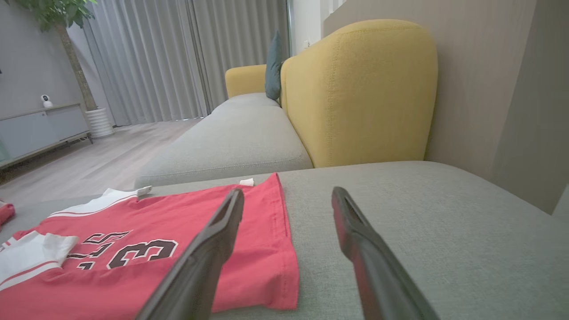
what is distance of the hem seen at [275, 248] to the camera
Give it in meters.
0.237m from the camera.

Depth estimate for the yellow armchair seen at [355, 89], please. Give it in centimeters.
Its depth is about 52.9cm.

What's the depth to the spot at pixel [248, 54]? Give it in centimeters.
Around 334.9cm.

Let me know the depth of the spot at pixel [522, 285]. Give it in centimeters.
The depth is 19.7cm.

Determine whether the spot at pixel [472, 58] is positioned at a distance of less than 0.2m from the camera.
Nope

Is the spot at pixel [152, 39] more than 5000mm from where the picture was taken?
Nope

